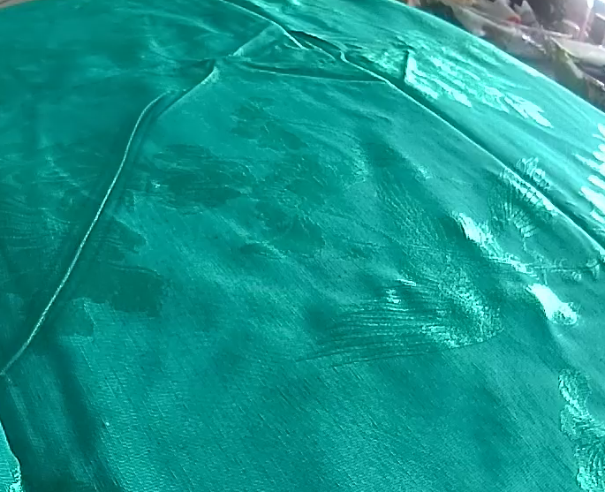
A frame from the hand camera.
1. Can you see whether pixel [26, 29] or pixel [555, 217] is farther from the camera?
Pixel [26, 29].
2. Please report the distance between the lens and pixel [97, 18].
About 15.5 in.
3. Of pixel [3, 98] and pixel [84, 291], which sits deeper in the scene?
Pixel [3, 98].
4. Tell me the distance between pixel [84, 291] and pixel [26, 29].
About 12.8 in.
5. Measure the straight-line distance from pixel [97, 18] to pixel [3, 98].
About 6.3 in.
6. Need depth of pixel [220, 442] from the camera.
About 5.0 in.
7. Checking: how far is pixel [297, 411] from my camera right now?
About 5.4 in.
